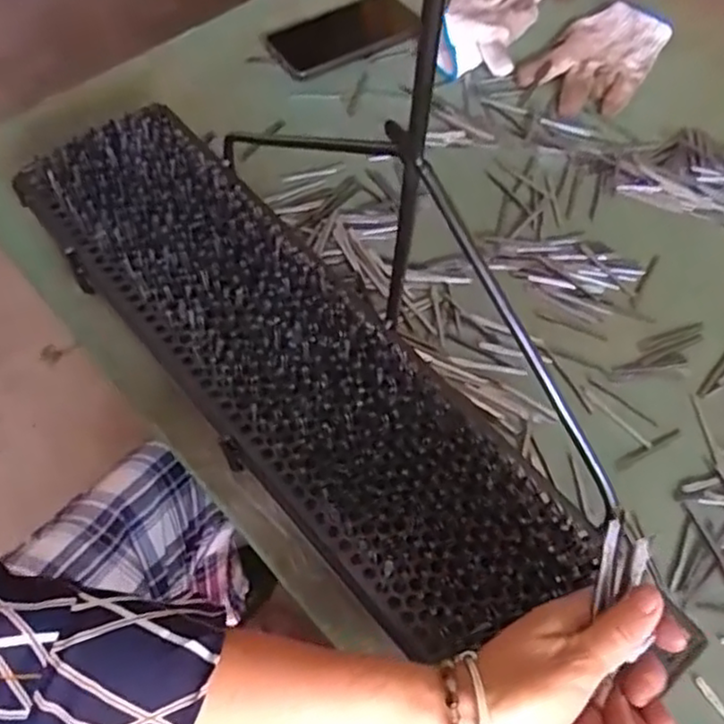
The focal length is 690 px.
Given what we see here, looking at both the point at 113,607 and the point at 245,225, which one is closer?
the point at 113,607

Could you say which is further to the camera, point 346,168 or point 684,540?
point 346,168

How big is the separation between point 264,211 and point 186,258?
7.6 centimetres

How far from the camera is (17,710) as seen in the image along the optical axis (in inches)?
10.71

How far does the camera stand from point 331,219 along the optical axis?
657 millimetres

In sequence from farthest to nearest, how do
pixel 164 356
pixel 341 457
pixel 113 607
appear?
pixel 164 356
pixel 341 457
pixel 113 607

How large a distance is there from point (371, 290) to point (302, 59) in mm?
302

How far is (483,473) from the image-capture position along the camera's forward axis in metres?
0.444

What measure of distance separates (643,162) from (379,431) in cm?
44.4

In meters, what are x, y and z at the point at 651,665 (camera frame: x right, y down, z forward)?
(0.140, 0.146, 0.321)

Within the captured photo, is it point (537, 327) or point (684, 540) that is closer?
point (684, 540)

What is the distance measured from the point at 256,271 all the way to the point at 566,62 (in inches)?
18.45

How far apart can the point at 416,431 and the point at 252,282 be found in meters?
0.170

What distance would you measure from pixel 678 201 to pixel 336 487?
1.522 ft

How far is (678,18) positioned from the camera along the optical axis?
831 millimetres

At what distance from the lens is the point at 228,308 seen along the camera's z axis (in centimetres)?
50.6

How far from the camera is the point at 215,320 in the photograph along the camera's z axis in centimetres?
50.3

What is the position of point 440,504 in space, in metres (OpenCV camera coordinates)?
(0.050, 0.091, 0.432)

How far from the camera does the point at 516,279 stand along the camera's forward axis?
0.634 m

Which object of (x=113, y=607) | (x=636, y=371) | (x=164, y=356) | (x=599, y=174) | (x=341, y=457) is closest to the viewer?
(x=113, y=607)

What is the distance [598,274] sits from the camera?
0.637 meters

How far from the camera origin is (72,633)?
0.283m

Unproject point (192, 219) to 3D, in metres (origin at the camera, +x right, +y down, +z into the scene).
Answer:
(-0.131, -0.109, 0.547)
